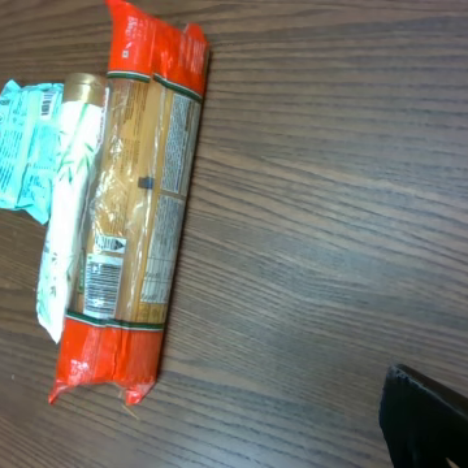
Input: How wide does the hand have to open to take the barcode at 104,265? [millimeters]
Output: 24 mm
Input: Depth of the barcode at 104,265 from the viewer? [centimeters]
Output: 30.3 cm
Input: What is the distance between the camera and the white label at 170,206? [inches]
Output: 12.7 in
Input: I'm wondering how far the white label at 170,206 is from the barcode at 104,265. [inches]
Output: 2.7 in
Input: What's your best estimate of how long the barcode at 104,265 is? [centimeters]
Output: 4.4 cm
